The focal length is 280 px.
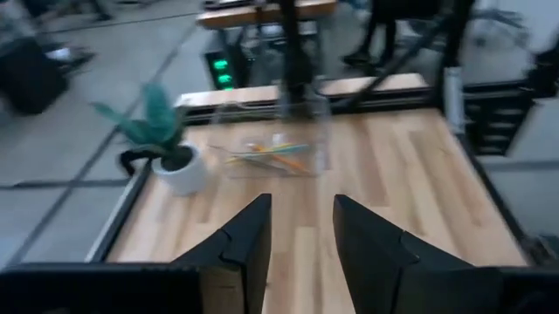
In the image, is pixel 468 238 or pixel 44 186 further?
pixel 44 186

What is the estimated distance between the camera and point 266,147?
711 millimetres

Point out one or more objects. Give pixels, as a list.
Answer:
- clear container [279, 131]

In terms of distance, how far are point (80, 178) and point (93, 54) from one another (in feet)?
9.146

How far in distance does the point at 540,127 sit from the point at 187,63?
3232mm

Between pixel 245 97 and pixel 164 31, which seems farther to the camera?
pixel 164 31

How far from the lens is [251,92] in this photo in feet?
2.978

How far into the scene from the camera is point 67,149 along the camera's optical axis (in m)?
2.351

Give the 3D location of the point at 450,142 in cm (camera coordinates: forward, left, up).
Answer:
(63.8, -38.3, 3.8)

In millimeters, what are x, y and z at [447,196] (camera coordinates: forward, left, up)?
(536, -317, -72)

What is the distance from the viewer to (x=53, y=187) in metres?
2.029

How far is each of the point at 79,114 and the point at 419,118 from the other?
10.322 feet

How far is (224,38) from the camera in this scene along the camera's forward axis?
1877mm

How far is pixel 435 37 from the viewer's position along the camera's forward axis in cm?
61.9

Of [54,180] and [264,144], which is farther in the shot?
[54,180]

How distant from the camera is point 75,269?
34 mm

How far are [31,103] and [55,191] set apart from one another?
1522 mm

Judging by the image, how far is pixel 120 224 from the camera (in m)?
0.591
